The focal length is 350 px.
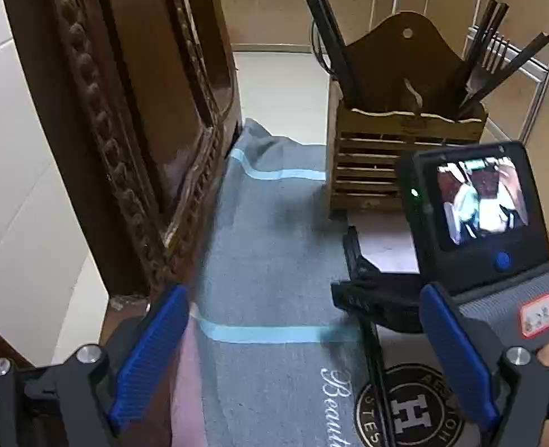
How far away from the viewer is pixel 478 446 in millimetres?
174

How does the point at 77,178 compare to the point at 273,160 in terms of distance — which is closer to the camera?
the point at 77,178

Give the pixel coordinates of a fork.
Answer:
[493, 53]

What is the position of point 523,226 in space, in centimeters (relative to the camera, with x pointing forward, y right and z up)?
(15.0, 13.2, -0.5)

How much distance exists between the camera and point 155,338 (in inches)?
3.67

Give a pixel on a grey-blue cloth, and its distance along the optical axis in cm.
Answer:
(269, 263), 31.4 cm

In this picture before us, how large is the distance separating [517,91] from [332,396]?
0.889 metres

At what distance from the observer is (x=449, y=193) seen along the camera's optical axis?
0.510 feet

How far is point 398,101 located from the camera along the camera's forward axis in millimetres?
309

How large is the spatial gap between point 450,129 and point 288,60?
6.260 ft

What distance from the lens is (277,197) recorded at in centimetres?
37.7

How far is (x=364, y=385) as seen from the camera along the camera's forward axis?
227 millimetres

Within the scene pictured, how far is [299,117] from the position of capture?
4.594 feet

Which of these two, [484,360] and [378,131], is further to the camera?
[378,131]

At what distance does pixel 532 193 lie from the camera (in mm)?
154

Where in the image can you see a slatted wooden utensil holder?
[406, 151]

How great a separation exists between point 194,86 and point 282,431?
26.6 centimetres

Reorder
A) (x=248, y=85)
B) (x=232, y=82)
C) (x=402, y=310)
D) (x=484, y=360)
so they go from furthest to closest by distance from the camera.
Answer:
(x=248, y=85)
(x=232, y=82)
(x=402, y=310)
(x=484, y=360)

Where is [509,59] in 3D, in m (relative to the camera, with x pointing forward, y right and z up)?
(0.700, 0.637, 0.436)

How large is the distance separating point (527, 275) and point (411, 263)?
0.166 m
